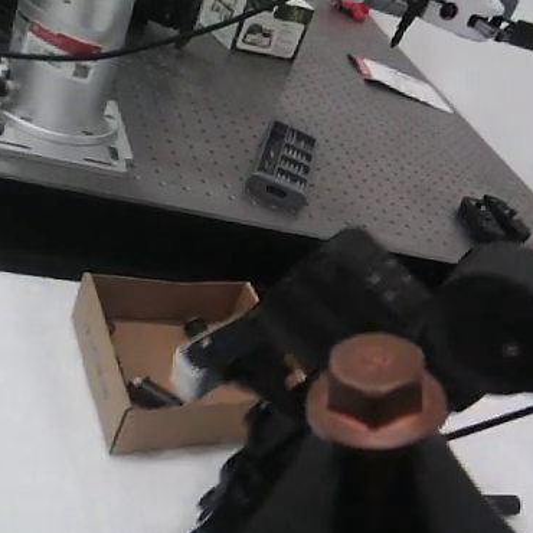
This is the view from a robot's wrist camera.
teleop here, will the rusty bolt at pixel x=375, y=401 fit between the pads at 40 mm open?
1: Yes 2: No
1
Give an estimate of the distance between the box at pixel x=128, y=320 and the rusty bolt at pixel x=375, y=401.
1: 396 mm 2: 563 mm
2
